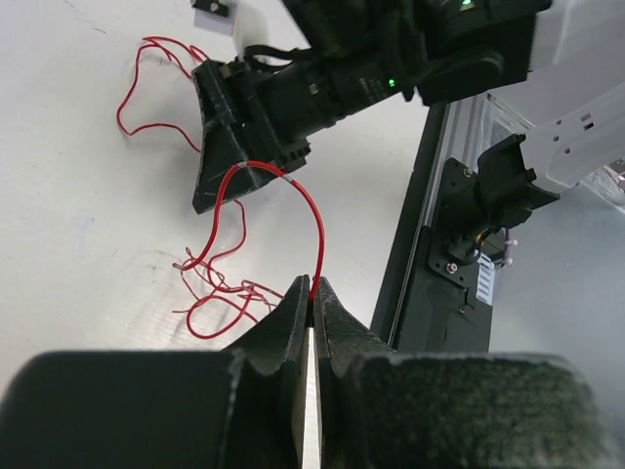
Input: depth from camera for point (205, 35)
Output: 47.4 centimeters
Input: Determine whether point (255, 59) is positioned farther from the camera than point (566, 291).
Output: no
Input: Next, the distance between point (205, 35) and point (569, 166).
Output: 44.2 centimeters
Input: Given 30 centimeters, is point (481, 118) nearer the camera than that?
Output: no
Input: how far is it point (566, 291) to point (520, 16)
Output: 52.0 centimeters
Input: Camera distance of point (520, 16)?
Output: 22.1 centimeters
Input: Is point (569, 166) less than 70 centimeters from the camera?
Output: yes
